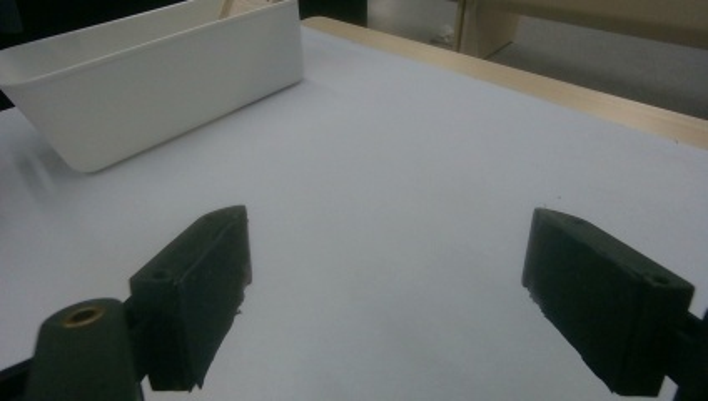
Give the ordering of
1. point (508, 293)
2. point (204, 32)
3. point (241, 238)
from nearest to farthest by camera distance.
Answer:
point (241, 238) → point (508, 293) → point (204, 32)

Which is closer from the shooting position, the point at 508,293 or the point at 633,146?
the point at 508,293

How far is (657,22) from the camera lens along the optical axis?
1.25 meters

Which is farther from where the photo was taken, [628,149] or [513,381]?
[628,149]

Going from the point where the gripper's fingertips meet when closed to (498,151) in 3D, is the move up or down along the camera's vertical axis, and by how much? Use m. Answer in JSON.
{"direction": "up", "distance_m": 0.049}

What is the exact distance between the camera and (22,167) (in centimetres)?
35.2

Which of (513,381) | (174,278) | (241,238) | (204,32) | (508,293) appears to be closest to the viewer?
(174,278)

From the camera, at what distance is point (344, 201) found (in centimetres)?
28.6

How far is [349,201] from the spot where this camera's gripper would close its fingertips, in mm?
174

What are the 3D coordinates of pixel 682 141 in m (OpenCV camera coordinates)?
(0.300, -0.054, 0.329)

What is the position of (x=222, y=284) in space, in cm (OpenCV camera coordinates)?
(-2.8, 1.8, 7.9)

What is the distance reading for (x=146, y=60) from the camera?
31.4cm

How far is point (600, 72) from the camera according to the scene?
5.734ft

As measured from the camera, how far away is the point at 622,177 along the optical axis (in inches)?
10.83

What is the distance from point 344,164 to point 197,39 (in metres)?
0.18

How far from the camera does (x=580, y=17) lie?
1427 mm

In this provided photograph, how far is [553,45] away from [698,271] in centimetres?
221.0

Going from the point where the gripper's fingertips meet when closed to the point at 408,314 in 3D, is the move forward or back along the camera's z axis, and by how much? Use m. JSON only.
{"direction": "forward", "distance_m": 0.101}

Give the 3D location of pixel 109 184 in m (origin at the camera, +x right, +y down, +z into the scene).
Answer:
(-0.220, -0.014, 0.325)

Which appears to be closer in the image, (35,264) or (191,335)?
(191,335)

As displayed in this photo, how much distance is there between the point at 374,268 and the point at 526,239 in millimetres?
104

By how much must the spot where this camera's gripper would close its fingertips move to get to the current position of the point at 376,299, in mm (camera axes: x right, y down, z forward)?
(5, 55, 110)

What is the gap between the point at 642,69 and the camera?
1.73 meters

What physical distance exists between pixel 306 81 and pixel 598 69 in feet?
6.22

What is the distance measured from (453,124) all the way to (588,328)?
0.30 m

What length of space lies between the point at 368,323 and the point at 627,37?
8.277ft

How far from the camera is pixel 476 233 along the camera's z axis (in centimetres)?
25.2
